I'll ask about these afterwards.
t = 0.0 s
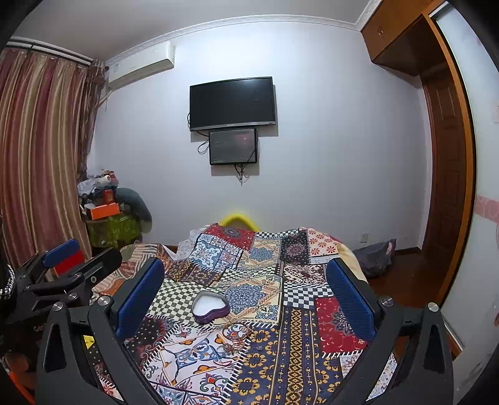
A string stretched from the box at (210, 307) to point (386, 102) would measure 212.9 centimeters.
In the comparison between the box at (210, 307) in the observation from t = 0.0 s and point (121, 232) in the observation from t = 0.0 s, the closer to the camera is the box at (210, 307) in the observation from t = 0.0 s.
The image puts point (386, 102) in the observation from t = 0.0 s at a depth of 129.1 centimeters.
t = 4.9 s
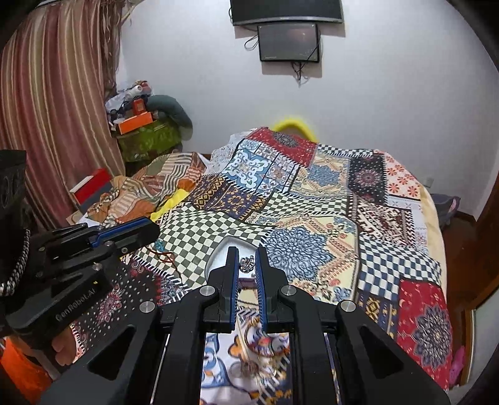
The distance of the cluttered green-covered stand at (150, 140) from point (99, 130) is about 57.9 centimeters.
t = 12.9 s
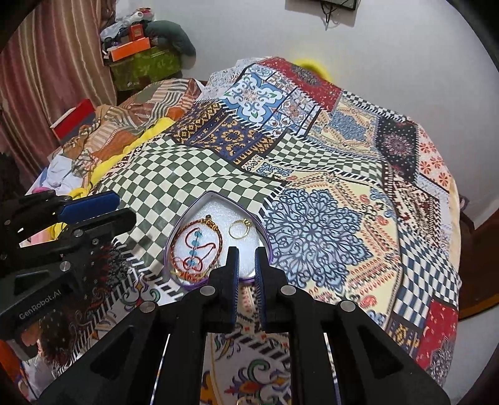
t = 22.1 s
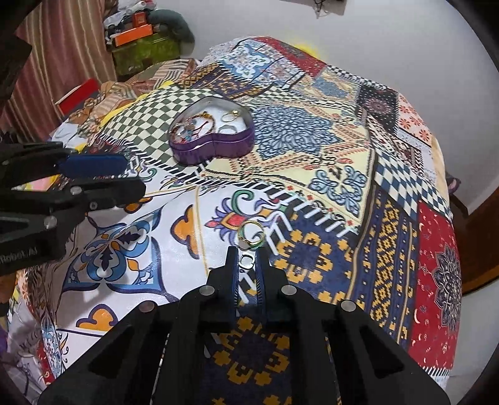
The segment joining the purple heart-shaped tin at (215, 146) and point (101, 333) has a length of 20.3 centimeters.
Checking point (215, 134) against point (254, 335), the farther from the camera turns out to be point (215, 134).
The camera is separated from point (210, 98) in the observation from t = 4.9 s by 139.7 centimeters.
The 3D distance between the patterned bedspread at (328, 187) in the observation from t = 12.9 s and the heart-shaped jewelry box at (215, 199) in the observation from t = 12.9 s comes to 14.9 centimeters.
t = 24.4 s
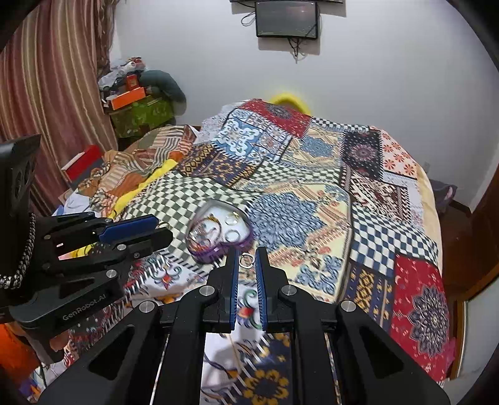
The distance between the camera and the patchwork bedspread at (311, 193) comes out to 34.5 centimeters.
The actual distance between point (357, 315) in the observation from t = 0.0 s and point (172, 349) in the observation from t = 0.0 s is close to 42.3 centimeters.
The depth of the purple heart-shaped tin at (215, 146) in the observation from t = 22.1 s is 20.6 centimeters.
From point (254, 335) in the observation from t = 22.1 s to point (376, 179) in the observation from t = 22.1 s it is 18.5 centimeters.
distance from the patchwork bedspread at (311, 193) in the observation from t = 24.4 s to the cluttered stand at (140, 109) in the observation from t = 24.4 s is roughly 148.3 centimeters
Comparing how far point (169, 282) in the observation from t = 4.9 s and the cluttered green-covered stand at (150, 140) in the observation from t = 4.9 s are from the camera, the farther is the cluttered green-covered stand at (150, 140) in the observation from t = 4.9 s.
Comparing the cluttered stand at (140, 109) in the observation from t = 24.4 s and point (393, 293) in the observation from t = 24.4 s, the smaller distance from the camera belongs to point (393, 293) in the observation from t = 24.4 s.
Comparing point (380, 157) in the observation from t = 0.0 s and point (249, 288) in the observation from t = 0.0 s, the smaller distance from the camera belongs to point (249, 288) in the observation from t = 0.0 s.
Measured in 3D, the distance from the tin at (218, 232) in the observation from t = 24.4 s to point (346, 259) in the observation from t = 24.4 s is 18.8 centimeters.
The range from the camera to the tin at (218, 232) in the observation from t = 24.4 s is 28.7 centimeters.
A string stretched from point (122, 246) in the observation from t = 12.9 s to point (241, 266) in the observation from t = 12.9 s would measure 14.6 centimeters.
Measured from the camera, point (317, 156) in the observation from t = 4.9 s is 69.0 centimeters away.
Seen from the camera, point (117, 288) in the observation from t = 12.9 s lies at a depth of 16.8 centimeters.
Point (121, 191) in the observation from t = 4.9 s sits 86.2 centimeters from the camera.
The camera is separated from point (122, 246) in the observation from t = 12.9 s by 19.5 centimeters.
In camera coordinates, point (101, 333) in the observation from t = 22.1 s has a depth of 7.3 centimeters.
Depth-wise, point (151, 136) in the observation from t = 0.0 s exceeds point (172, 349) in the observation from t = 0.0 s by 134.7 centimeters.
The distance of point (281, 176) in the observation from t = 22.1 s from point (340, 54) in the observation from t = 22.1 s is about 131.1 centimeters.
